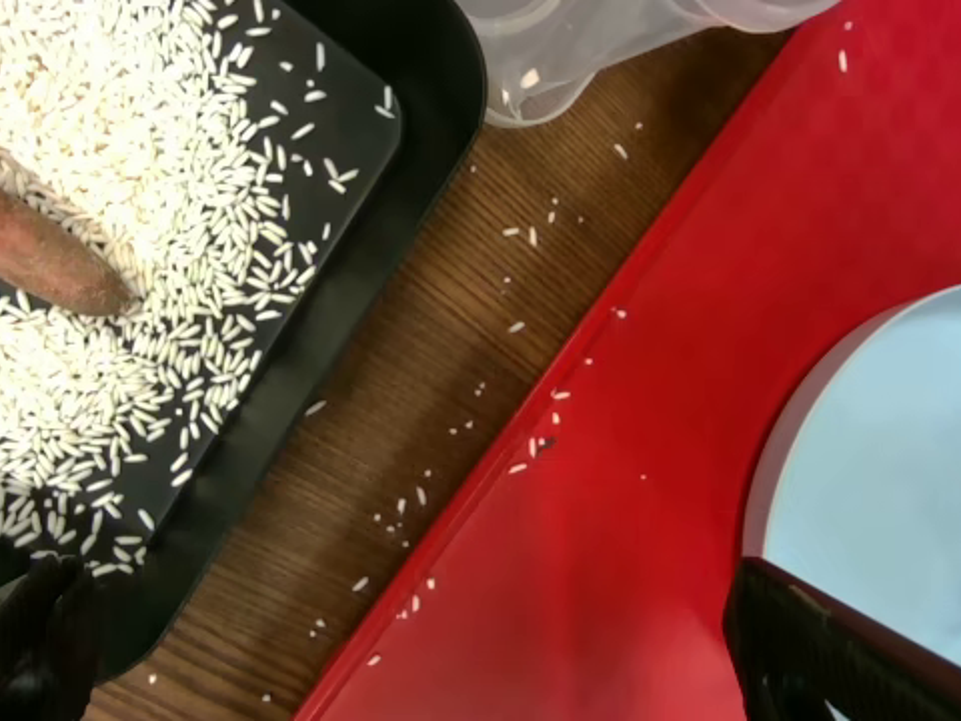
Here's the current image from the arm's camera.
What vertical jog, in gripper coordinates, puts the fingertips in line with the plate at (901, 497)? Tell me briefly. Move the gripper 9.5 cm down.
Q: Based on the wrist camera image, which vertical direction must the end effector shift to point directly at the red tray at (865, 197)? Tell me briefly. Up, in its own frame.
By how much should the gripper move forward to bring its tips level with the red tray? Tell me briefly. Approx. 17.2 cm.
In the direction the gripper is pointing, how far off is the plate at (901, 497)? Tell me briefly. 14.4 cm from the fingertips.
